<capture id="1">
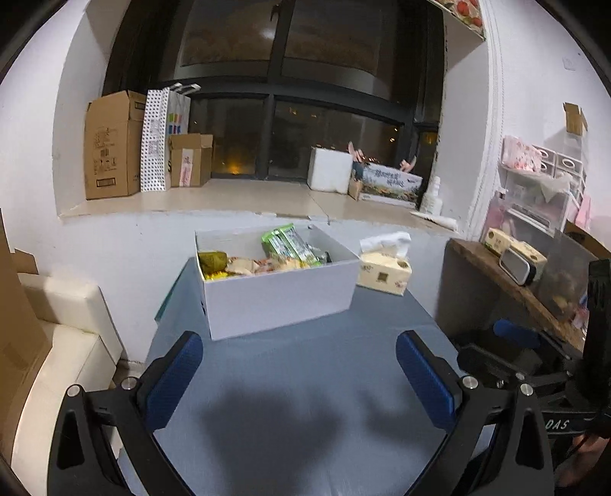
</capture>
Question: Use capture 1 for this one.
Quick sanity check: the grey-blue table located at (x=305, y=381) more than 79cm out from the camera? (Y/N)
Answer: N

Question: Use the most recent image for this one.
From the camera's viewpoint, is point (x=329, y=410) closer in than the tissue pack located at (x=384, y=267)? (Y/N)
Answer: Y

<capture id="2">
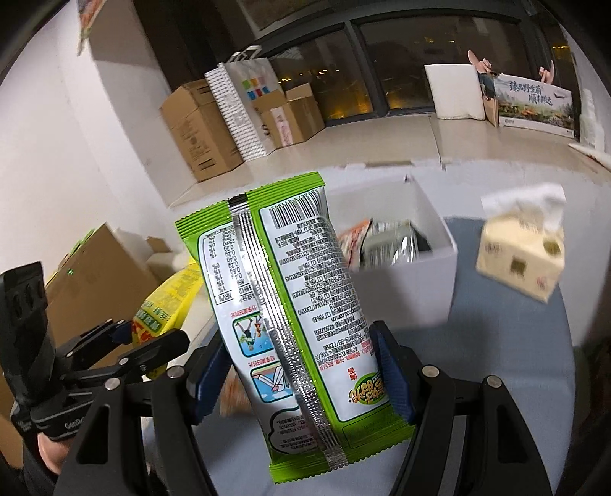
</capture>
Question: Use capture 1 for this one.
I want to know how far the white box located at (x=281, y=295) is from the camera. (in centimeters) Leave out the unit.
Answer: 37.9

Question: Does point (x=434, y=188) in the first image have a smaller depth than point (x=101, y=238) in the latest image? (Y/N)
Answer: N

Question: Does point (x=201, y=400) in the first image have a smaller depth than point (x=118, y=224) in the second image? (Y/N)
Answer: Y

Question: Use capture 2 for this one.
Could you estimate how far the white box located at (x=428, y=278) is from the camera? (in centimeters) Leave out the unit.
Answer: 20.7

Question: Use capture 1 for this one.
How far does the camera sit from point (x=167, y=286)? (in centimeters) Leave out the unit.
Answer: 63.8

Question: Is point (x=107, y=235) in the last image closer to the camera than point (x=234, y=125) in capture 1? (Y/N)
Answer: Y

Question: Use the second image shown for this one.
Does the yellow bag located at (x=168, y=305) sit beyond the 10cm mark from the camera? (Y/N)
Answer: Y

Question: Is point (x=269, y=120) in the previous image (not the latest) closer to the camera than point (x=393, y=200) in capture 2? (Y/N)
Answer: N

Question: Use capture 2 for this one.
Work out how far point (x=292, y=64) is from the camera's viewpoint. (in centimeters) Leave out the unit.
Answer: 72.4

